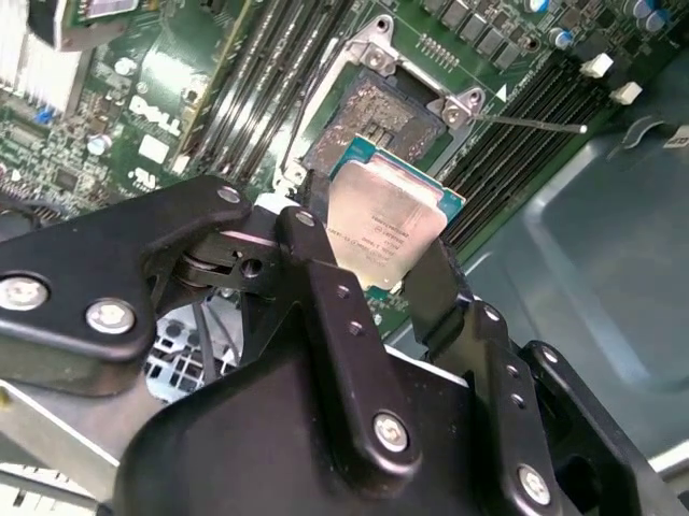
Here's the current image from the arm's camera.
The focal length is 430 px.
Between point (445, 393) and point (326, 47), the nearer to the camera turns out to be point (445, 393).
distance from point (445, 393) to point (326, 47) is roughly 16.8 cm
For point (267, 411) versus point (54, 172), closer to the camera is point (267, 411).
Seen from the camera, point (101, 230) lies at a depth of 7.5 cm.
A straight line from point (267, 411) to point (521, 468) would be 4.2 cm long.
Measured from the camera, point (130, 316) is 6.4 cm away.
